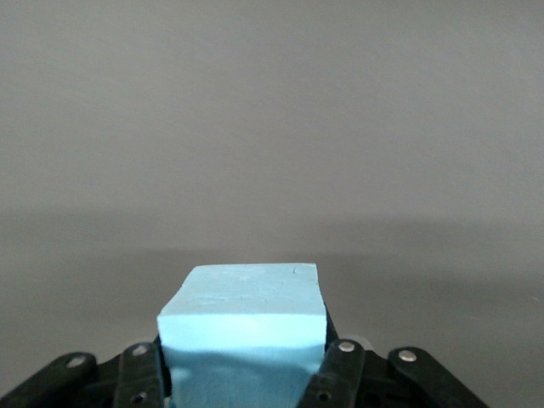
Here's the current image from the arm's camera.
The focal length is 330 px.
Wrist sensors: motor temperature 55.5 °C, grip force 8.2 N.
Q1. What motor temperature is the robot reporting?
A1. The motor temperature is 55.5 °C.

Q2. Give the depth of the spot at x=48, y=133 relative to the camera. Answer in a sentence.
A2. It's 28.7 centimeters away.

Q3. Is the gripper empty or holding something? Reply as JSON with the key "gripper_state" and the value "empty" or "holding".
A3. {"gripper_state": "holding"}

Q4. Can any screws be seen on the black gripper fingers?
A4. Yes, there are screws.

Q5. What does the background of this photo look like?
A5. The background is a plain grey surface with soft shadows across it.

